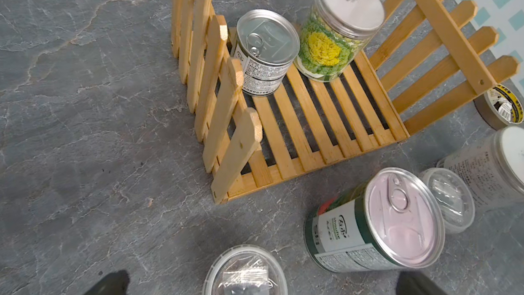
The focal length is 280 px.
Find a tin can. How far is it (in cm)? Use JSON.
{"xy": [377, 228], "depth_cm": 21.8}
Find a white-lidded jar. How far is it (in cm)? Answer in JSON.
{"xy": [506, 168], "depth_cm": 32.6}
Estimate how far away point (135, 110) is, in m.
0.324
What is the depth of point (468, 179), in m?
0.366
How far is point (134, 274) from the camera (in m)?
0.260
